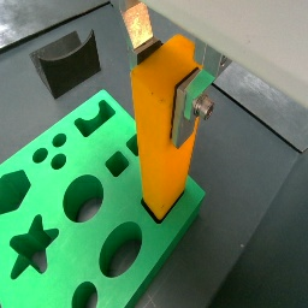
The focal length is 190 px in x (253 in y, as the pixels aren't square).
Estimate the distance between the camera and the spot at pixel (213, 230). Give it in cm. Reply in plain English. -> The spot at pixel (213, 230) is at a depth of 27.6 centimetres.
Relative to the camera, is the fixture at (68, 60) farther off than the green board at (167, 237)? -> yep
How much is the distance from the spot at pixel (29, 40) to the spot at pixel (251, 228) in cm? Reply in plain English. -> Between the spot at pixel (29, 40) and the spot at pixel (251, 228), the distance is 63.7 centimetres.
